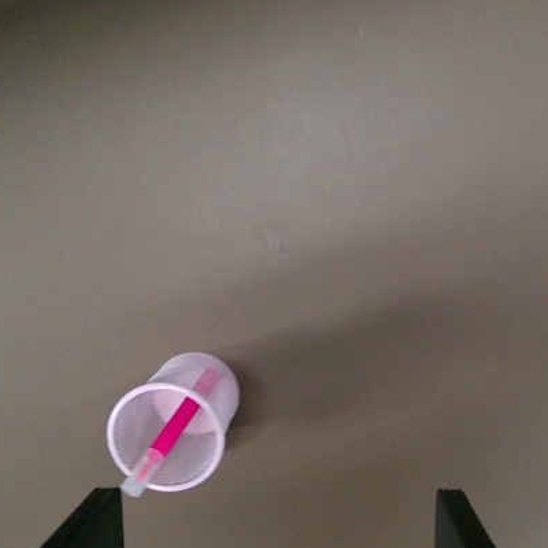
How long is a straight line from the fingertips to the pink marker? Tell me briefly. It measures 28 centimeters.
